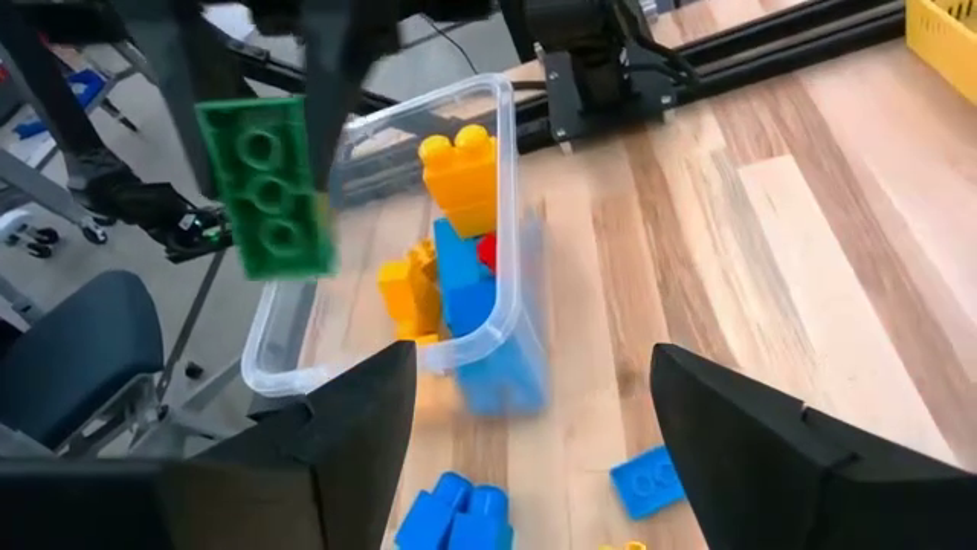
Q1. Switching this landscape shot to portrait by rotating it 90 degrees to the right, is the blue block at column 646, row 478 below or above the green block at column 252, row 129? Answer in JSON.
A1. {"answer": "below"}

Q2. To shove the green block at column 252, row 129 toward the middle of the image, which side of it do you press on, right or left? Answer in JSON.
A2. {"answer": "left"}

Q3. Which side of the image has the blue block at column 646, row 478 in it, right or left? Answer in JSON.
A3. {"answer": "right"}

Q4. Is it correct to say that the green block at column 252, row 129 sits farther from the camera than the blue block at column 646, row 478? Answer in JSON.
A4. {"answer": "no"}

